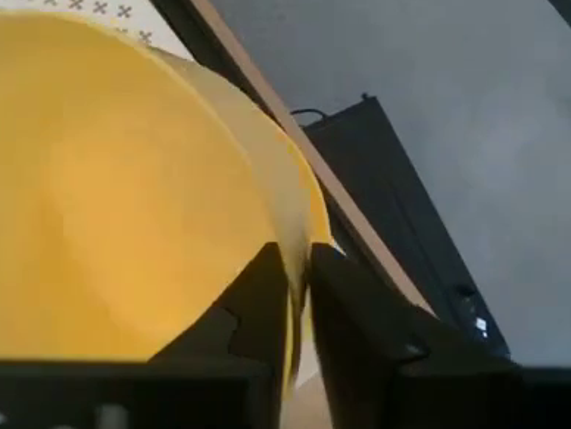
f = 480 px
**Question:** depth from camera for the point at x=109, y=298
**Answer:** About 0.15 metres

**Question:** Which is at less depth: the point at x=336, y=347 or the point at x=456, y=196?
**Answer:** The point at x=336, y=347

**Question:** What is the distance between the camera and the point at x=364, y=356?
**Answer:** About 0.07 metres

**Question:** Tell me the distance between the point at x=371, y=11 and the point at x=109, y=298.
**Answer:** About 1.34 metres

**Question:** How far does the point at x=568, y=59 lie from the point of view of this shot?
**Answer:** About 1.42 metres

